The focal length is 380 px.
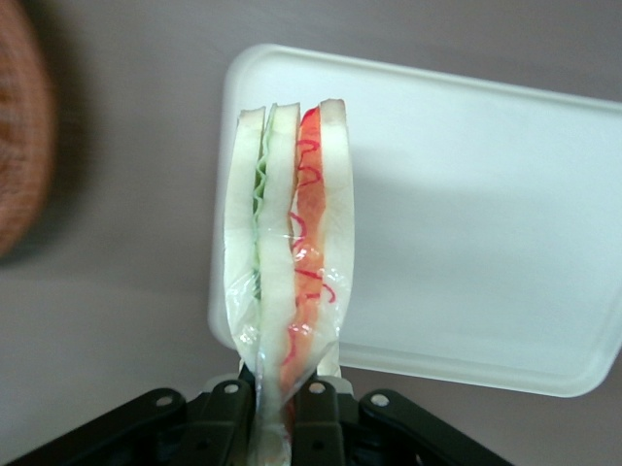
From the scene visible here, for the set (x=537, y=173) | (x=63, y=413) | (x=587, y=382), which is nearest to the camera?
(x=537, y=173)

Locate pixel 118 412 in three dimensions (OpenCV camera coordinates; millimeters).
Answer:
(-54, 49, 104)

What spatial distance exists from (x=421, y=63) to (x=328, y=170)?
0.202 metres

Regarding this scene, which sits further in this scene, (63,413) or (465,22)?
(63,413)

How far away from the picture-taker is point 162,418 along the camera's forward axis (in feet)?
0.334

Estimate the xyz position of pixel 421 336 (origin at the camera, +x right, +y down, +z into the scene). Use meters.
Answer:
(0.103, 0.094, 0.361)

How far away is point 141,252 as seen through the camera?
1.117 feet

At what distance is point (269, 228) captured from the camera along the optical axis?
13.2 cm

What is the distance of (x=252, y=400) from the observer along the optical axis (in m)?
0.119

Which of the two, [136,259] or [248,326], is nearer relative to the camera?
[248,326]

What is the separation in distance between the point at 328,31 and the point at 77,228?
27.0cm

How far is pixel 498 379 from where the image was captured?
37.5 cm

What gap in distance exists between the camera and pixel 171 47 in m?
0.285

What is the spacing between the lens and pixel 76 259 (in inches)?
13.53

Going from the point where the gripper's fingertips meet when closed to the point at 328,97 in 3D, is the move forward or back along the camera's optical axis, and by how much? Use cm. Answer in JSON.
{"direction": "forward", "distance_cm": 13.1}

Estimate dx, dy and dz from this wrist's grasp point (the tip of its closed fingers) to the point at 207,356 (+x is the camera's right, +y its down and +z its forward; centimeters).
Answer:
(-9.4, 6.6, 21.2)

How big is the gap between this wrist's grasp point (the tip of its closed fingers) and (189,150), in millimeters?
212

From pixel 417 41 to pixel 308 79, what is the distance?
0.086 m

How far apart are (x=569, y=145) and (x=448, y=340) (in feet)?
0.651

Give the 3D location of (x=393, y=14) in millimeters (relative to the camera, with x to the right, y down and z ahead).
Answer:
(58, -165, 275)

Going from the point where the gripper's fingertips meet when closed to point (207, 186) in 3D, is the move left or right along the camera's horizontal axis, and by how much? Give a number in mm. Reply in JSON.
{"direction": "left", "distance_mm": 78}

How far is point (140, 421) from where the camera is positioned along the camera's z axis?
10.0 cm

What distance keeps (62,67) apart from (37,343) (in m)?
0.266

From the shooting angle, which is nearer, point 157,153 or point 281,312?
point 281,312

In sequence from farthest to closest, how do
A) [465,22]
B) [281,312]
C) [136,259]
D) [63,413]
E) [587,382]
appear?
[63,413] → [587,382] → [136,259] → [465,22] → [281,312]

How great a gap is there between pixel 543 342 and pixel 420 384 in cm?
12.5

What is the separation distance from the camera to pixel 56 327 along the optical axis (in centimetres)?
36.9
